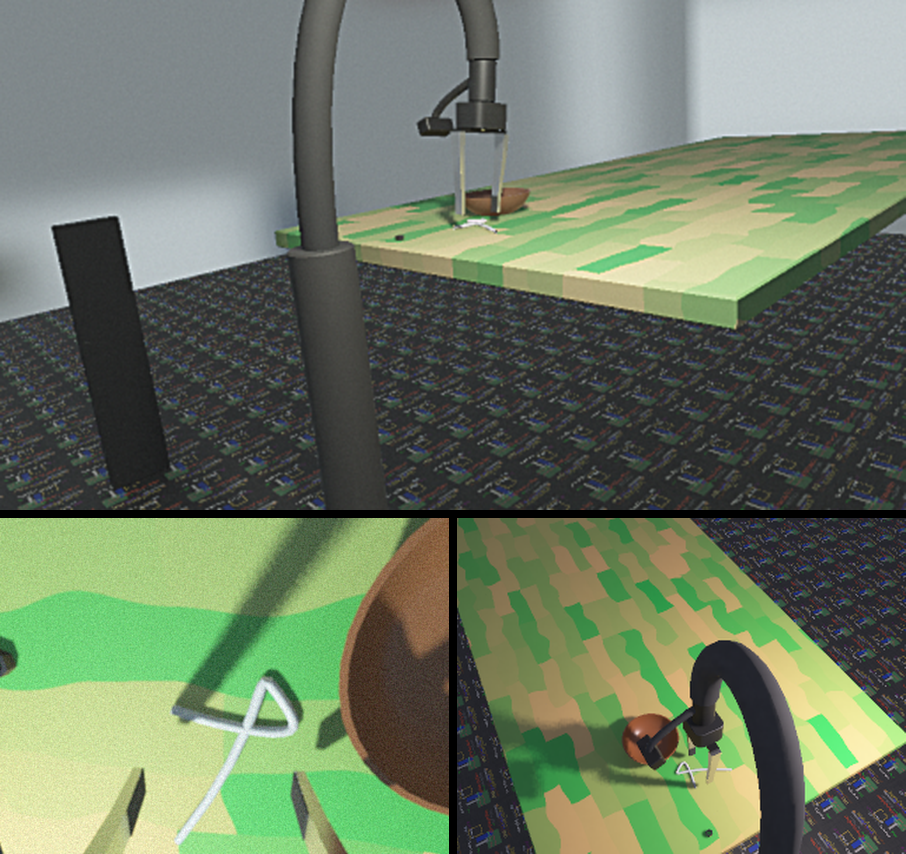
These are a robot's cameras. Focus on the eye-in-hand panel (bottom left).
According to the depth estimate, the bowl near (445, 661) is 13 cm from the camera.
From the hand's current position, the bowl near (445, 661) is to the right.
